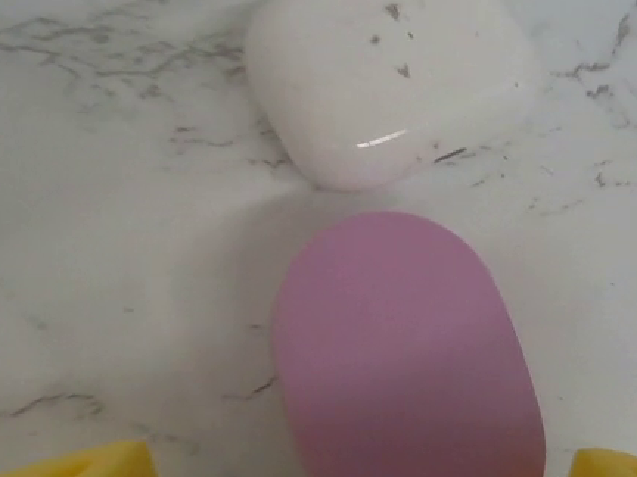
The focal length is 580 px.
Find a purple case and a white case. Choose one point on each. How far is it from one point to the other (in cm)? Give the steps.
Purple case: pixel (406, 390), depth: about 9.0 cm
White case: pixel (392, 65), depth: about 11.2 cm
Difference in the image plane: about 6.0 cm
Depth difference = 11.2 - 9.0 = 2.2 cm
Total distance = sqrt(difference in the image plane^2 + depth difference^2) = sqrt(6.0^2 + 2.2^2) = 6.4 cm
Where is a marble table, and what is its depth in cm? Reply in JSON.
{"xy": [64, 242], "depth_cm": 11.3}
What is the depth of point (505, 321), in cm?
9.6
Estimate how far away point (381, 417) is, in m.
0.089
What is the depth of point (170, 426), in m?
0.107
